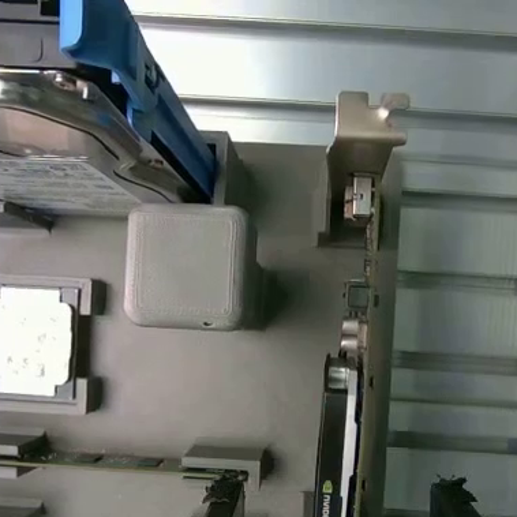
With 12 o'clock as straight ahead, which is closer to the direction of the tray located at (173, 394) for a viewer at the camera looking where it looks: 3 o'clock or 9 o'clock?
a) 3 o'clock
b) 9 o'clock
b
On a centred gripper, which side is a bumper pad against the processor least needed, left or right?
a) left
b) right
b
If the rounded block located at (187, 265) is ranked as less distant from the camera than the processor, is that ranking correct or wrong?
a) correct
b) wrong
a
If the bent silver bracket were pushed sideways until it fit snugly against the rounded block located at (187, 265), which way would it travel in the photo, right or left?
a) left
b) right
a
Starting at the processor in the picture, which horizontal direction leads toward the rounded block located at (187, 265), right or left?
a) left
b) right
b
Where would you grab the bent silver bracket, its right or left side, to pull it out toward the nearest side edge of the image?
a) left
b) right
b
